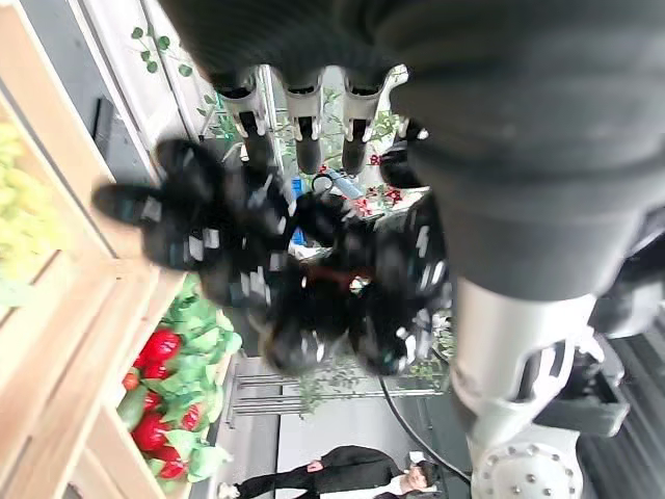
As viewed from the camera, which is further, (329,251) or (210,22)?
(329,251)

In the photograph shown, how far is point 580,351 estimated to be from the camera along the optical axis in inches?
7.53

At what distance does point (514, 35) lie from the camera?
0.132 ft

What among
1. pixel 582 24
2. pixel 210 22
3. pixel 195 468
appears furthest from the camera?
pixel 195 468

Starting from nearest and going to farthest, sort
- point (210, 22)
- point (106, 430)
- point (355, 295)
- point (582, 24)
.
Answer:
1. point (582, 24)
2. point (210, 22)
3. point (355, 295)
4. point (106, 430)

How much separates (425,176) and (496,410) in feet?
0.203

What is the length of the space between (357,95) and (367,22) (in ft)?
0.259

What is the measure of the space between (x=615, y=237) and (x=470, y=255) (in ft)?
0.074

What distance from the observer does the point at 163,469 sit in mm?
413

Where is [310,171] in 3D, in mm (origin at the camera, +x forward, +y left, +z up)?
(191, 17, 57)

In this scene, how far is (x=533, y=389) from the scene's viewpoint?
0.249ft

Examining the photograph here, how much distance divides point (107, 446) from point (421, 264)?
0.373m

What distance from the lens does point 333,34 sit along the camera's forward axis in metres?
0.066

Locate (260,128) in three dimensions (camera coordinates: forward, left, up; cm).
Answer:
(13.3, 3.2, 5.7)

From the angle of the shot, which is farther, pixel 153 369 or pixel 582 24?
pixel 153 369

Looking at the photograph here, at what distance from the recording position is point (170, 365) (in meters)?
0.481

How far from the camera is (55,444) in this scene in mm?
263

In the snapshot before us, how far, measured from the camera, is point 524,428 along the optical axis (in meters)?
0.221

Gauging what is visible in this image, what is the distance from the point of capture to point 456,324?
80mm

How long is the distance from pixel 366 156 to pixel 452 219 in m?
0.118

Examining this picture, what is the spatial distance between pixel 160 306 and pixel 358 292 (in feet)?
1.321

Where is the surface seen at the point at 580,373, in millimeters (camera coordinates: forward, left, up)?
(187, -138, -60)

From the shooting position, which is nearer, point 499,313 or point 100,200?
point 499,313
